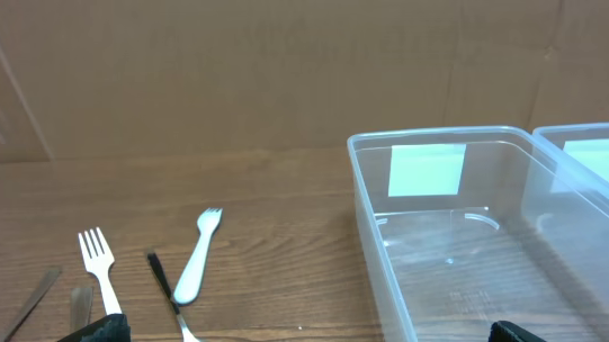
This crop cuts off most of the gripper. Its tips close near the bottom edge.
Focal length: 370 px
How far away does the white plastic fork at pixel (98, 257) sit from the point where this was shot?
388 mm
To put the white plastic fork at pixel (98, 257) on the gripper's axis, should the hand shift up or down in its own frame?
down
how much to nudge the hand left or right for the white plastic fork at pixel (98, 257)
227 mm left
